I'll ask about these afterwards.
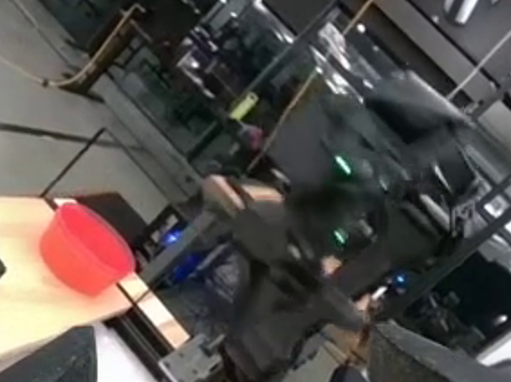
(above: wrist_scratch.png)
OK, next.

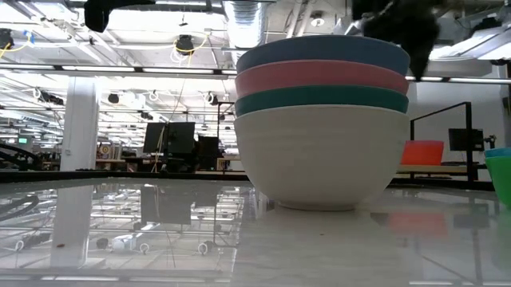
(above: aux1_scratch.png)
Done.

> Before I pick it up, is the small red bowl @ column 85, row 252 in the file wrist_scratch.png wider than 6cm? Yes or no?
yes
